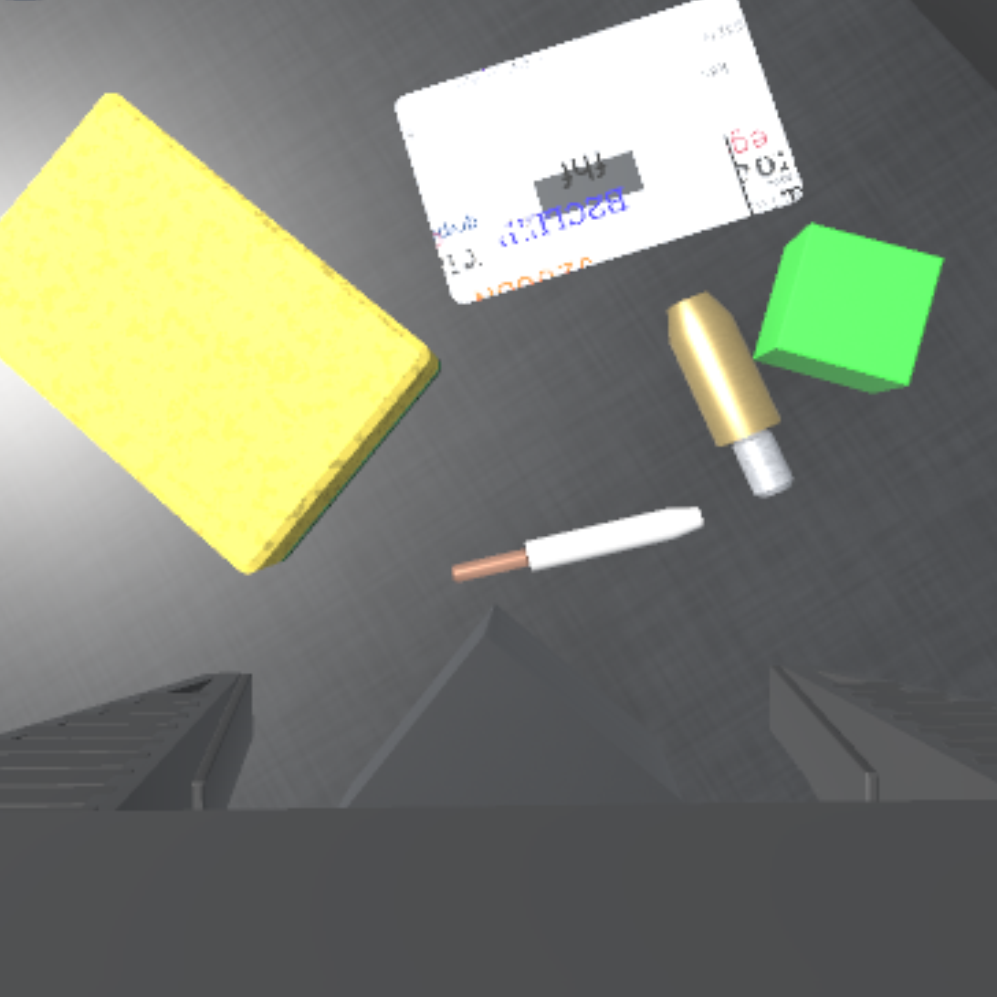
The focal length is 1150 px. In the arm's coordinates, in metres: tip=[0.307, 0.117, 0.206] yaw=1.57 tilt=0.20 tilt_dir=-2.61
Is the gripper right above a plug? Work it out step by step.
Plug: pixel (587, 543)
Going straight down, the gripper lands at: (526, 590)
Gap right in the picture ≈ 0.014 m
Gap up in the picture ≈ 0.011 m
Picture right, in the arm's axes = (cos(yaw), sin(yaw)) = (cos(1.57), sin(1.57)) = (0.001, 1.000)
Picture up, in the arm's axes = (-sin(yaw), cos(yaw)) = (-1.000, 0.001)
Move = gap right × picture right + gap up × picture up = 0.014 × (0.001, 1.000) + 0.011 × (-1.000, 0.001) = (-0.011, 0.014) m
Target = tip + move = (0.307, 0.117) + (-0.011, 0.014) = (0.296, 0.131) m
Distance to move = √((-0.011)² + 0.014²) = 0.018 m
Lined up (within 0.02 m)? 0.018 < 0.02, so yes
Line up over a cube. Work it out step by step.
Cube: pixel (847, 310)
Going straight down, the gripper lands at: (526, 590)
Gap right in the picture ≈ 0.068 m
Gap up in the picture ≈ 0.060 m
Picture right, in the arm's axes = (cos(yaw), sin(yaw)) = (cos(1.57), sin(1.57)) = (0.001, 1.000)
Picture up, in the arm's axes = (-sin(yaw), cos(yaw)) = (-1.000, 0.001)
Move = gap right × picture right + gap up × picture up = 0.068 × (0.001, 1.000) + 0.060 × (-1.000, 0.001) = (-0.060, 0.068) m
Target = tip + move = (0.307, 0.117) + (-0.060, 0.068) = (0.247, 0.185) m
Distance to move = √((-0.060)² + 0.068²) = 0.091 m
Lined up already (within 0.02 m)? 0.091 ≥ 0.02, so no
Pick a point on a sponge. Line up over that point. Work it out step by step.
Sponge: pixel (190, 335)
Going straight down, the gripper lands at: (526, 590)
Gap right in the picture ≈ -0.071 m
Gap up in the picture ≈ 0.059 m
Picture right, in the arm's axes = (cos(yaw), sin(yaw)) = (cos(1.57), sin(1.57)) = (0.001, 1.000)
Picture up, in the arm's axes = (-sin(yaw), cos(yaw)) = (-1.000, 0.001)
Move = gap right × picture right + gap up × picture up = -0.071 × (0.001, 1.000) + 0.059 × (-1.000, 0.001) = (-0.059, -0.071) m
Target = tip + move = (0.307, 0.117) + (-0.059, -0.071) = (0.248, 0.046) m
Distance to move = √((-0.059)² + (-0.071)²) = 0.092 m
Lined up already (within 0.02 m)? 0.092 ≥ 0.02, so no
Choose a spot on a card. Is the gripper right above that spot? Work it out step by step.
Card: pixel (598, 149)
Going straight down, the gripper lands at: (526, 590)
Gap right in the picture ≈ 0.020 m
Gap up in the picture ≈ 0.104 m
Picture right, in the arm's axes = (cos(yaw), sin(yaw)) = (cos(1.57), sin(1.57)) = (0.001, 1.000)
Picture up, in the arm's axes = (-sin(yaw), cos(yaw)) = (-1.000, 0.001)
Move = gap right × picture right + gap up × picture up = 0.020 × (0.001, 1.000) + 0.104 × (-1.000, 0.001) = (-0.104, 0.020) m
Target = tip + move = (0.307, 0.117) + (-0.104, 0.020) = (0.203, 0.137) m
Distance to move = √((-0.104)² + 0.020²) = 0.106 m
Lined up (within 0.02 m)? 0.106 ≥ 0.02, so no
